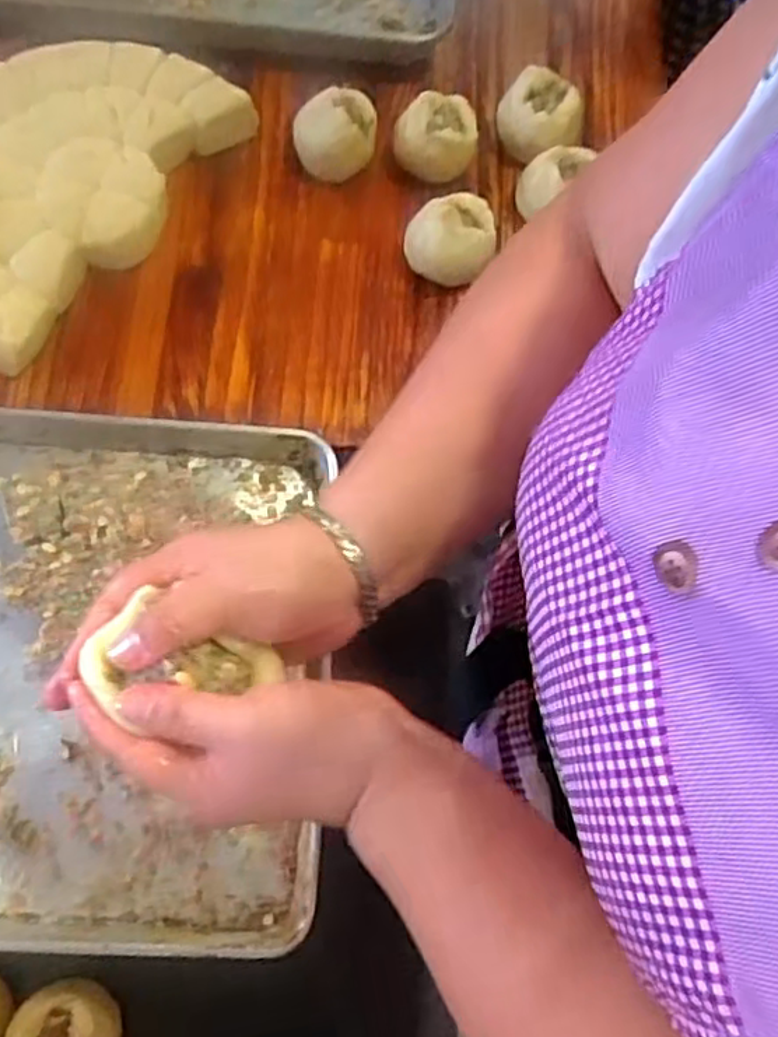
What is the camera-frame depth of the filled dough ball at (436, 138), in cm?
75.8
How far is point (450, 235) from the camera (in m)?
0.702
